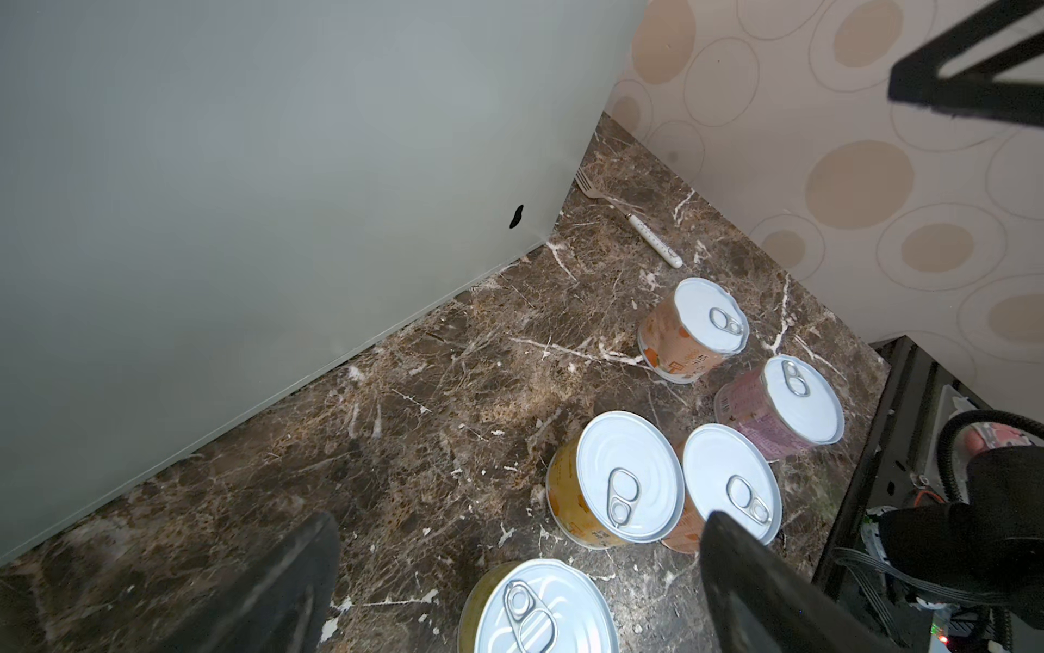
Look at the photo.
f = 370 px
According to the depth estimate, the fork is 18.7 in from the camera.
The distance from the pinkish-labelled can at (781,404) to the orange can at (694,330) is 3.4 in.
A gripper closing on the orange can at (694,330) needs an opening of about 3.8 in.
